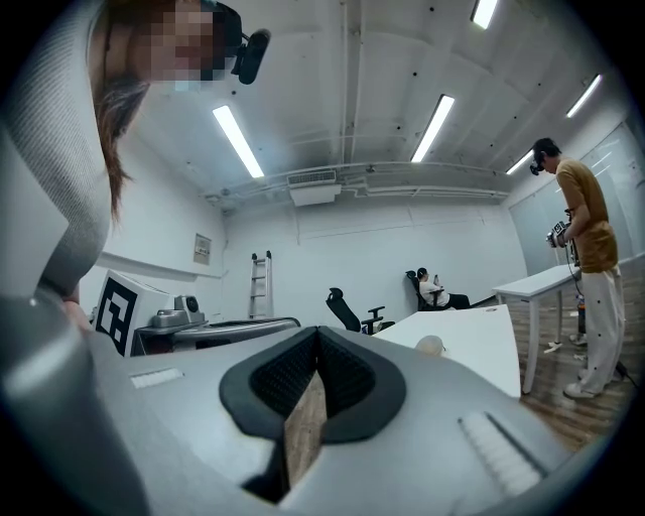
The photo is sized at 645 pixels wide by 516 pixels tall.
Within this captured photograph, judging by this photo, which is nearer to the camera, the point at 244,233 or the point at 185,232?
the point at 185,232

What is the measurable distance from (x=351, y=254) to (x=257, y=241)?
1.923 m

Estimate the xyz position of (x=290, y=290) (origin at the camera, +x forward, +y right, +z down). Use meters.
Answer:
(2.753, -0.526, 0.717)

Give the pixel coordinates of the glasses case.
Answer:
(430, 346)

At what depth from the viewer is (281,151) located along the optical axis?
7.515 ft

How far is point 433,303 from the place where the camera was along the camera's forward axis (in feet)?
6.677

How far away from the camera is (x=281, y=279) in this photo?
2.819 metres

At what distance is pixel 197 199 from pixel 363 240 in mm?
3285

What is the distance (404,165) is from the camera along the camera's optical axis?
8.770 ft

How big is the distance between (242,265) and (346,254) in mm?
2095

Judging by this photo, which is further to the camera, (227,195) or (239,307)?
(239,307)

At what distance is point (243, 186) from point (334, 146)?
1.851 metres

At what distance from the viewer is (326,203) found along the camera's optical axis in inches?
124.88

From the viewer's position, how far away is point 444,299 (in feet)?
6.435

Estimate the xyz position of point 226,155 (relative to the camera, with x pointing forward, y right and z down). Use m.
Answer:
(1.958, -1.469, -1.528)

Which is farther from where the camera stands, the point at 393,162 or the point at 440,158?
the point at 440,158

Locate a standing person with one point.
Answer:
(591,263)

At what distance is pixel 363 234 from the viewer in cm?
293.6

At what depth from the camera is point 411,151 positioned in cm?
260.2
